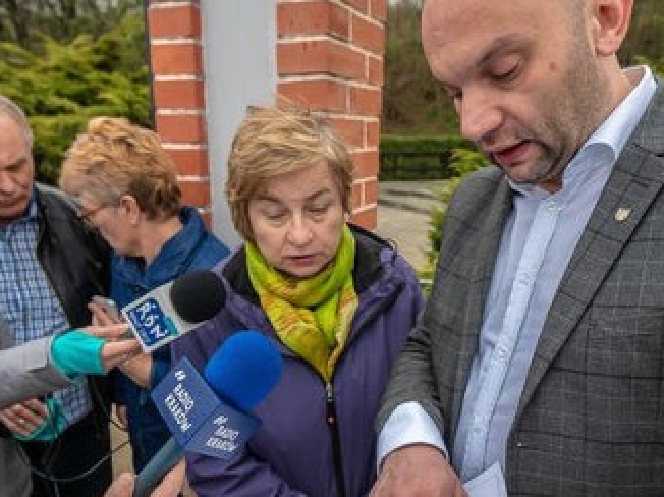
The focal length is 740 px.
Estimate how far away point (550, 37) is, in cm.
60.0
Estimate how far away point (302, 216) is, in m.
0.89
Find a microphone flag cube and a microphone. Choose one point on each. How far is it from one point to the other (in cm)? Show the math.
Microphone flag cube: pixel (200, 414), depth ~ 63.9 cm
Microphone: pixel (210, 406), depth ~ 64.6 cm
Gap in the image plane ~ 1.0 cm
Depth gap = 64.6 - 63.9 = 0.7 cm
Straight-line distance = sqrt(gap in the image plane**2 + depth gap**2) = sqrt(1.0**2 + 0.7**2) = 1.2 cm
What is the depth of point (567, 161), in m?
0.65
